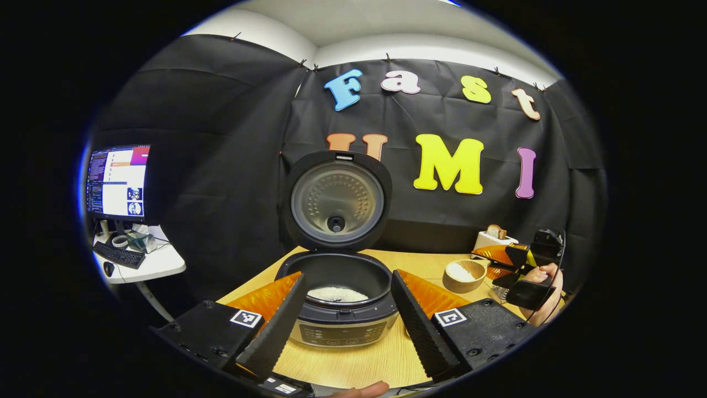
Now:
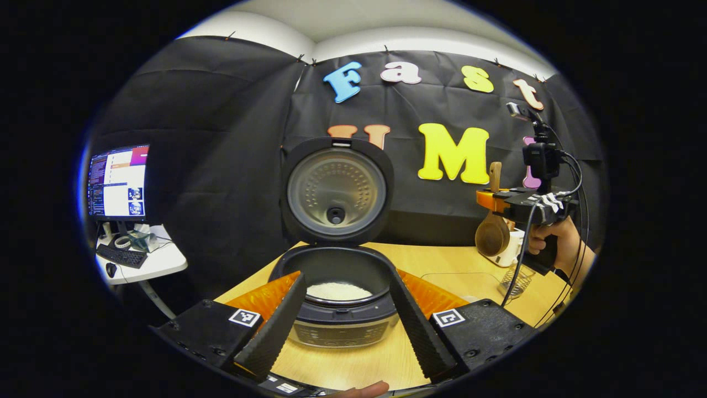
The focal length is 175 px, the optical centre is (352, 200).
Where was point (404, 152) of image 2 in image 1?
[401, 162]
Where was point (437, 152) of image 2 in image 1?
[433, 163]
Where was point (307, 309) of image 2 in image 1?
[310, 310]
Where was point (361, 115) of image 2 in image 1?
[360, 124]
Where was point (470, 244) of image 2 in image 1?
[463, 251]
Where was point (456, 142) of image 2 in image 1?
[451, 153]
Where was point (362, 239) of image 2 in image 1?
[360, 246]
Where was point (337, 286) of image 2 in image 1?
[336, 290]
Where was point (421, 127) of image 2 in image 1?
[418, 137]
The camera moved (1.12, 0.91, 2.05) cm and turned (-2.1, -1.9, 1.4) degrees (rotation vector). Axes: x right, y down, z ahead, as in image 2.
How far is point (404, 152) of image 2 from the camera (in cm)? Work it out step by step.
In image 1: (401, 162)
Lens distortion: too large to triangulate
Estimated depth: about 73.2 cm
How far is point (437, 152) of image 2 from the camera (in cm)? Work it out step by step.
In image 1: (433, 163)
Lens distortion: too large to triangulate
Estimated depth: about 67.3 cm
